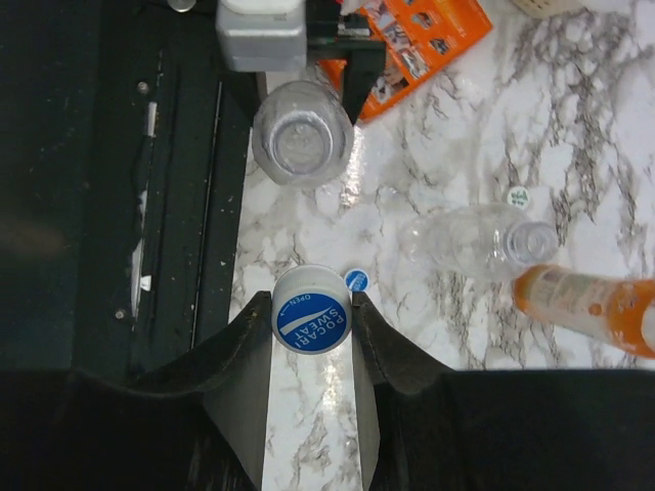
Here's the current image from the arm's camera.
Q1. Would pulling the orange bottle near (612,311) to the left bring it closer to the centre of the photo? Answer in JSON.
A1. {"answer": "yes"}

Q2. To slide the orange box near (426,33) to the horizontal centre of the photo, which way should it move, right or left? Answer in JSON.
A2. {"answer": "left"}

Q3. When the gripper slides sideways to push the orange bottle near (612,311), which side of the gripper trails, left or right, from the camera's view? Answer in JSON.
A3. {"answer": "left"}

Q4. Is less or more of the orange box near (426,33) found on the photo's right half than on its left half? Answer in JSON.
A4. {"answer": "more"}

